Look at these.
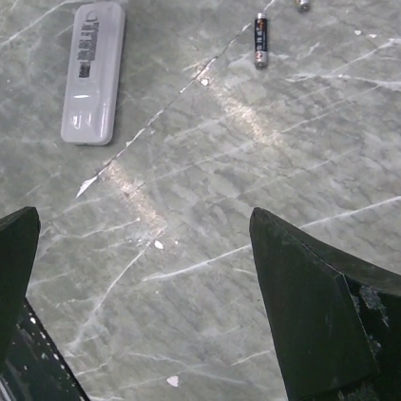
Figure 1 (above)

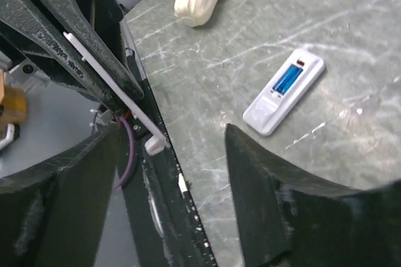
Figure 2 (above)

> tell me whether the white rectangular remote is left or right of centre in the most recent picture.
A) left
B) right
B
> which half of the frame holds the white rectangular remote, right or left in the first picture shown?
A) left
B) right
A
